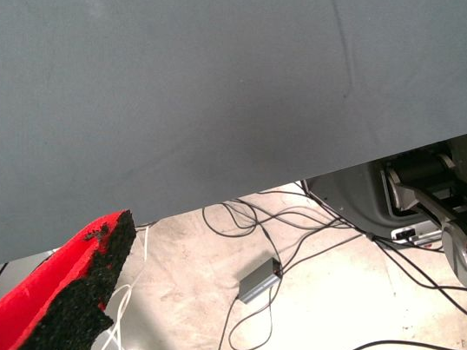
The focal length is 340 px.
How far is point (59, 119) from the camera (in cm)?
28.9
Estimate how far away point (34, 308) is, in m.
0.064
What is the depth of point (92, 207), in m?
0.327
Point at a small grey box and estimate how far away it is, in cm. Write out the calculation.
Position in the image: (267, 274)
Endpoints: (238, 295), (280, 265)
Apparent span = √((280 - 238)² + (295 - 265)²) = 52 px
Physical span ≈ 26.0 cm
Depth = focal length · physical span / apparent span = 340 · 26.0 / 52 = 170.0 cm
